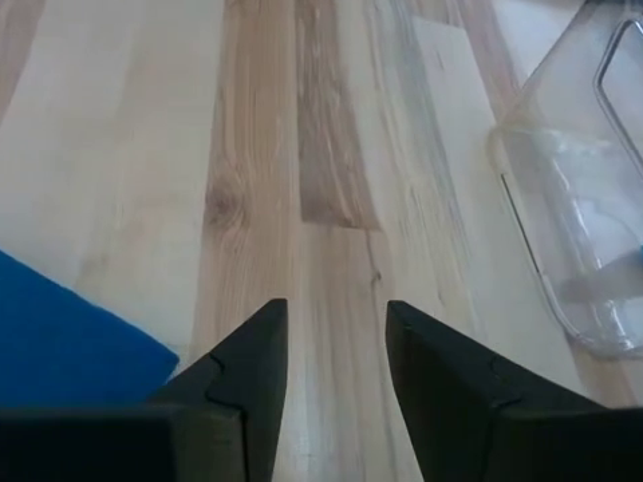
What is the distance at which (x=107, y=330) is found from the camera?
0.141m

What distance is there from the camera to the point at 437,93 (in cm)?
27.7

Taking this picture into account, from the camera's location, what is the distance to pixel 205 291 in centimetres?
16.9

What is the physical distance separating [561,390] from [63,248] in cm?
16.3

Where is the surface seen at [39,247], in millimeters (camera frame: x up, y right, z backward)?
(-2, -105, -157)

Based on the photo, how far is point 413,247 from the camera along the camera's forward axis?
211 mm

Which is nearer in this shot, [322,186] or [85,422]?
[85,422]

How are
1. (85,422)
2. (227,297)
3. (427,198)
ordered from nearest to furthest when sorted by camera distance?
(85,422) → (227,297) → (427,198)

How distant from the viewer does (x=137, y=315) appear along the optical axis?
15.6cm

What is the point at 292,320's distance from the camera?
174 mm

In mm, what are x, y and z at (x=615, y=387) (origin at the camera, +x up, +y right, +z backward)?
(-66, 133, -206)

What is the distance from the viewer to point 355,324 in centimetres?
18.2

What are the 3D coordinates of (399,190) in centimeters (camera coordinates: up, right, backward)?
(2.5, 3.9, -22.6)

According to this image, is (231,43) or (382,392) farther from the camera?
(231,43)

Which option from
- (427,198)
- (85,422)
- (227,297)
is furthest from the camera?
(427,198)

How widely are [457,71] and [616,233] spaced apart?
0.138 metres

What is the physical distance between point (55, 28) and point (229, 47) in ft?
0.288

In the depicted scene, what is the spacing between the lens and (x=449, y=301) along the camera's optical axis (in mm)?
202

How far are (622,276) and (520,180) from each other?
0.239 ft

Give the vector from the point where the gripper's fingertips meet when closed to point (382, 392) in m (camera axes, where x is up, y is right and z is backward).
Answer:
(-0.040, 0.020, -0.061)

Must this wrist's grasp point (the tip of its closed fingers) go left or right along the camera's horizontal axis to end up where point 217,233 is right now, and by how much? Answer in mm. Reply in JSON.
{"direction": "left", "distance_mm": 47}

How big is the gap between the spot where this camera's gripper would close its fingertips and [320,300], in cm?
7.3

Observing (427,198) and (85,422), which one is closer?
(85,422)

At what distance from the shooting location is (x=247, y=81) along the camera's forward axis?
233 mm

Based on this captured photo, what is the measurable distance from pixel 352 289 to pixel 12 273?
0.127 m

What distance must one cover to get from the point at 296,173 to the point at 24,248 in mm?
118

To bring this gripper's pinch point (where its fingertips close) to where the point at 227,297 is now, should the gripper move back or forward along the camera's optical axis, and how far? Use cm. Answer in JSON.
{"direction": "forward", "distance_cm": 6.1}
